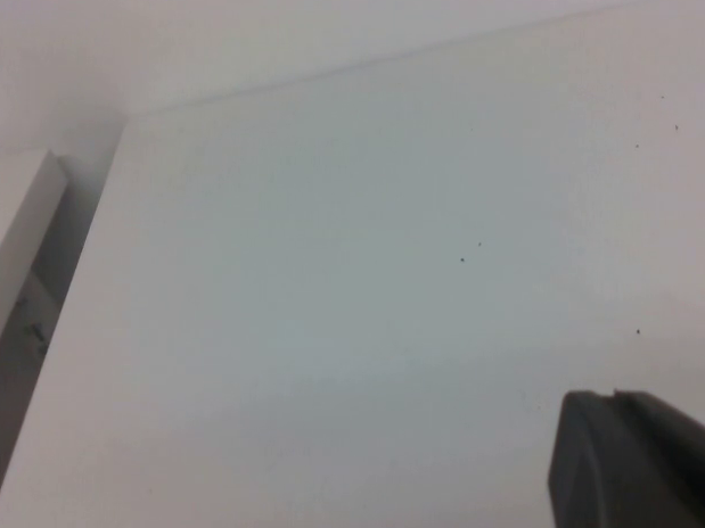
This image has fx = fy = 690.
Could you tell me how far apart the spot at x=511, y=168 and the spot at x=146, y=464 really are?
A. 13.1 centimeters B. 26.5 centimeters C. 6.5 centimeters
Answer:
B
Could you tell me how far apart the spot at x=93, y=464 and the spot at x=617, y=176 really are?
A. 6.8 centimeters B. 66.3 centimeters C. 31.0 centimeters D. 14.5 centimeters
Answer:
C
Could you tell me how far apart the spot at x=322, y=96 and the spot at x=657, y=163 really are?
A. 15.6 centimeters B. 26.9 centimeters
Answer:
B
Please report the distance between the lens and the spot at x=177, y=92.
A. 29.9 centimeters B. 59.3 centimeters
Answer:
B
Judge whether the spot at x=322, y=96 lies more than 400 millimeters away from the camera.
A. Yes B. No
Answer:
A
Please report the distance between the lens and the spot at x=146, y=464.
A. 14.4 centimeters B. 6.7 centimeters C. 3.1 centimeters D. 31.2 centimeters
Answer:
D
